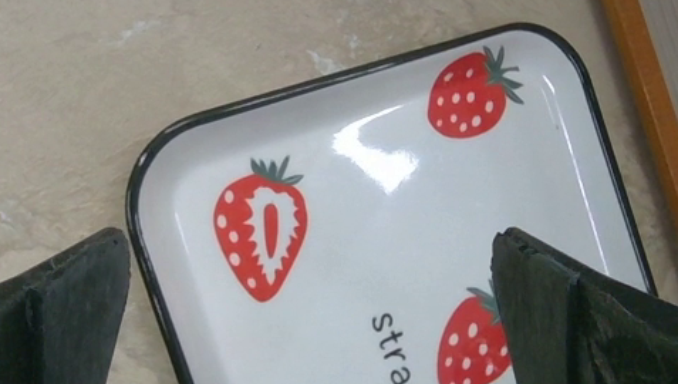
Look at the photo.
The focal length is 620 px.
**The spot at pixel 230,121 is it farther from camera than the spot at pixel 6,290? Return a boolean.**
true

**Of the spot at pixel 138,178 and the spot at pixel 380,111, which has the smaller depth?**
Closer: the spot at pixel 138,178

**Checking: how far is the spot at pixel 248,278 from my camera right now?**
Looks like 0.29 m.

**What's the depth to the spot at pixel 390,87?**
I'd estimate 0.32 m.

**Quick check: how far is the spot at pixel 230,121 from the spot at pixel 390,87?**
It's about 0.09 m.

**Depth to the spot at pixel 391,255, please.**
Its depth is about 0.32 m.

